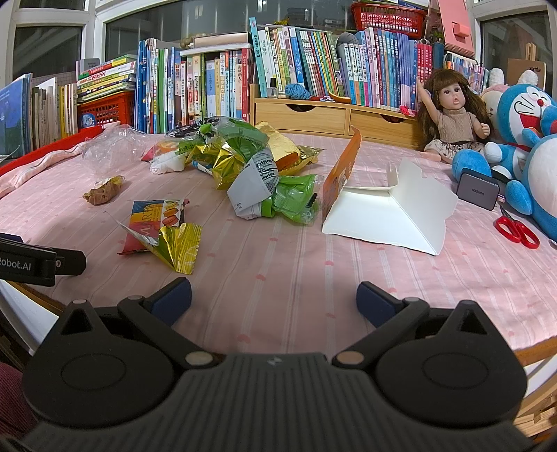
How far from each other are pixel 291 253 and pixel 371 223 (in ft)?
0.301

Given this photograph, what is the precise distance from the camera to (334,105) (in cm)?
59.8

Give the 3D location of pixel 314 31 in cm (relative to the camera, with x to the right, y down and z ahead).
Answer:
(10.7, -52.2, 56.6)

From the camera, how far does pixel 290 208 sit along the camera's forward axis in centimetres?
21.4

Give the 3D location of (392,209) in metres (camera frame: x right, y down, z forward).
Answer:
(0.125, -0.012, 0.258)

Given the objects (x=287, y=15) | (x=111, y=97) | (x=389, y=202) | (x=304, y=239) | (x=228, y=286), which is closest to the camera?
(x=228, y=286)

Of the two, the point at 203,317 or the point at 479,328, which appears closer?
the point at 479,328

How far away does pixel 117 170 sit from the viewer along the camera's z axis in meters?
0.333

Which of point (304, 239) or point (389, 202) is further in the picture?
point (389, 202)

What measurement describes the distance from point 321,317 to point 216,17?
1054 mm

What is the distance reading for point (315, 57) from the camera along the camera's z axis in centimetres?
60.1

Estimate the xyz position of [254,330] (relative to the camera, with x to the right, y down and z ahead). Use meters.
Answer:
(-0.011, 0.058, 0.129)

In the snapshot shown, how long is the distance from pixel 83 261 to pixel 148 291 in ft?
0.210

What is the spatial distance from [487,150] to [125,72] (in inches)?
35.71

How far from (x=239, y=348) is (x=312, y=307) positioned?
0.049 m

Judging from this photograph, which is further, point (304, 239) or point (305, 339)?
point (304, 239)

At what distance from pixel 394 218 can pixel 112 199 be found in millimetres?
316

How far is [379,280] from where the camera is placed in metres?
0.163

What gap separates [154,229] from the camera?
0.618 feet

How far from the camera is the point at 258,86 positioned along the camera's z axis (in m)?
0.631

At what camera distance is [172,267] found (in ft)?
0.543

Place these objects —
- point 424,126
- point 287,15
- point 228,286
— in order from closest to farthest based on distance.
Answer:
point 228,286 < point 424,126 < point 287,15

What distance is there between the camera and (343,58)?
574 millimetres
